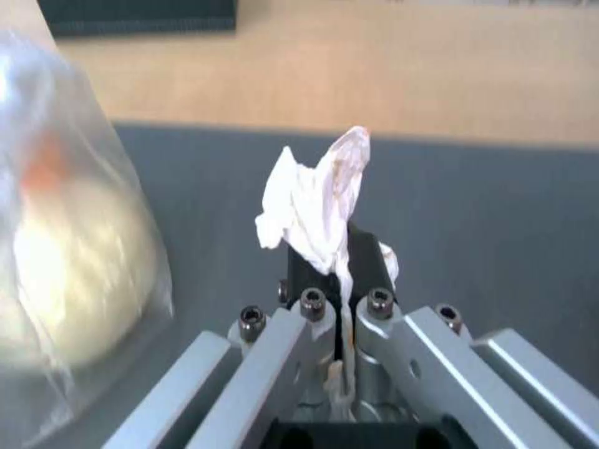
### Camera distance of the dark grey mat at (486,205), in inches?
Roughly 8.2 in

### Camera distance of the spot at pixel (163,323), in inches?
Roughly 5.9 in

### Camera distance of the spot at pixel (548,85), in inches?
Roughly 12.1 in

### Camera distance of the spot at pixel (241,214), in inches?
Roughly 7.4 in

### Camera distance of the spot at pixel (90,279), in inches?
Roughly 5.1 in

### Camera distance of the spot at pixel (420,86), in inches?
Roughly 11.3 in

